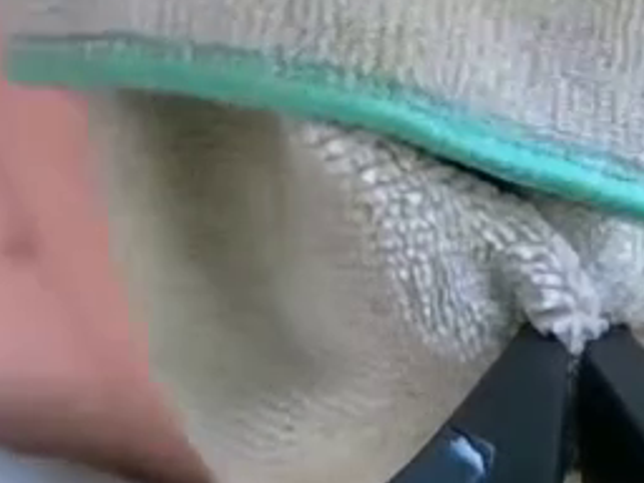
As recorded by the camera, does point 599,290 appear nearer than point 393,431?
Yes

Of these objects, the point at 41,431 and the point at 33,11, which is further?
the point at 41,431

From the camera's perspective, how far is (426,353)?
11.1 cm

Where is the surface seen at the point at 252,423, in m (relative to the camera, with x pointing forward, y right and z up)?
(0.141, -0.010, -0.030)

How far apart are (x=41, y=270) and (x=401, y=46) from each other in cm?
15.3

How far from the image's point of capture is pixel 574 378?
0.088 m

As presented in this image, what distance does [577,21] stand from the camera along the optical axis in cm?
10.8

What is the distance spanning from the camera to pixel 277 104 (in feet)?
0.359

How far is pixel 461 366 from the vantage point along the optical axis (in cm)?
10.8

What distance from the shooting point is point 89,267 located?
0.229m

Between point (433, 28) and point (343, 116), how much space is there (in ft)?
0.055

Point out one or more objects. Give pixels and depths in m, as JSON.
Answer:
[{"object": "teal-edged yellow-green towel", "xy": [537, 79], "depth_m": 0.106}]

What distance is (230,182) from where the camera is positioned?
134mm

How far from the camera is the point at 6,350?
24.7 cm

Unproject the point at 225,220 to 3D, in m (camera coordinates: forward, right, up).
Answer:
(0.137, -0.014, 0.003)

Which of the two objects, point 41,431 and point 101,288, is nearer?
point 101,288

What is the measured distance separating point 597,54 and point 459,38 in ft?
0.063

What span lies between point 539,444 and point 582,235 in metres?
0.043
